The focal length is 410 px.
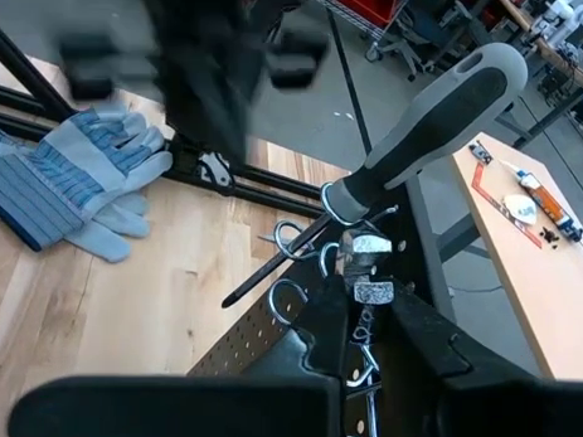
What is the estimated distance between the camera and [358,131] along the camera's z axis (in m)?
2.648

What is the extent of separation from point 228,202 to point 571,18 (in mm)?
3007

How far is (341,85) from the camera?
115.15 inches

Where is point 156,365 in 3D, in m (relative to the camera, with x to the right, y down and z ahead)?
(-0.168, 0.186, 0.524)

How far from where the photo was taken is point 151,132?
26.48 inches

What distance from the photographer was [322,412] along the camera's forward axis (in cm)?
3.5

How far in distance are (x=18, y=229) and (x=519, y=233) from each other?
4.052ft

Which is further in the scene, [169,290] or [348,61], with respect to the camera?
[348,61]

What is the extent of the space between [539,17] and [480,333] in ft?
7.465

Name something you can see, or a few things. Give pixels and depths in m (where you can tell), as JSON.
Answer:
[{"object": "small silver wrench", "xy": [372, 294], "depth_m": 0.089}, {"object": "grey-handled screwdriver", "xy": [435, 112]}]

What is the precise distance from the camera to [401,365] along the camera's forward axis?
0.238 ft

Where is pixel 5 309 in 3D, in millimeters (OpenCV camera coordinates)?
(-324, 103, 485)

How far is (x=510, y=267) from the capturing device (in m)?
1.053

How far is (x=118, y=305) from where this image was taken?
0.546m

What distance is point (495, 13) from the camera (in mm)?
3332

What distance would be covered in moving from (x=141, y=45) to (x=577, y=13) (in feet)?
10.771

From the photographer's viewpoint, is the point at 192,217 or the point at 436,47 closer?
the point at 192,217
